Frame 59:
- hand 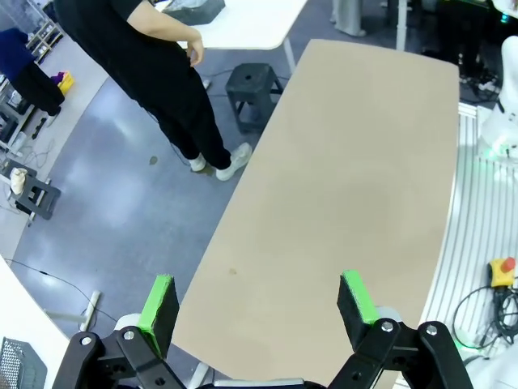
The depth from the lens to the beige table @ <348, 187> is 0.8 m.
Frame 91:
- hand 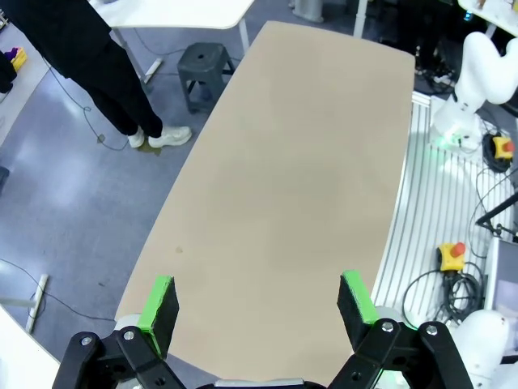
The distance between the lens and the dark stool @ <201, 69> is 1.6 m.
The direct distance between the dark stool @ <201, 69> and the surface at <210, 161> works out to 1.0 m.
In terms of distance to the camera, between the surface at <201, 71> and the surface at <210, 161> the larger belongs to the surface at <201, 71>.
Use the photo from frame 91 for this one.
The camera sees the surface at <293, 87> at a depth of 0.9 m.
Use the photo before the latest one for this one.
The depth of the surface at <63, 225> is 2.4 m.
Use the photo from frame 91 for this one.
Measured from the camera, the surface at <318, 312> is 0.7 m away.
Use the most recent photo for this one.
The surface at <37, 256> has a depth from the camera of 1.8 m.
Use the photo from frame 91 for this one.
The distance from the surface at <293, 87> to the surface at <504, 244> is 0.9 m.
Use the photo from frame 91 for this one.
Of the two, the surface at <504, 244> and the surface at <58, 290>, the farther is the surface at <58, 290>.
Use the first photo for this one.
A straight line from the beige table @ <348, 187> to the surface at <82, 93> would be 3.8 m long.
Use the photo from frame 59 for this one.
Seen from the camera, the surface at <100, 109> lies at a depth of 2.9 m.
